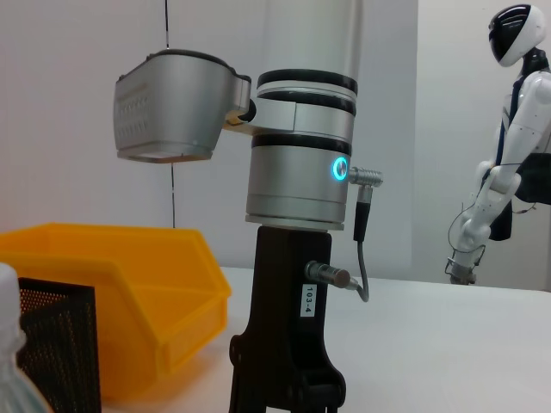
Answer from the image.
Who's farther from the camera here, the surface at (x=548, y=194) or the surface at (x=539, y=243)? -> The surface at (x=539, y=243)
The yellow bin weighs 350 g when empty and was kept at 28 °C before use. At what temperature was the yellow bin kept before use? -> The yellow bin was kept at 28 °C before use.
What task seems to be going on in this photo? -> Unclear; a robot arm over a table
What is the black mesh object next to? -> The black mesh object is next to the yellow bin.
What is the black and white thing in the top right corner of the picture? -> A humanoid robot's head
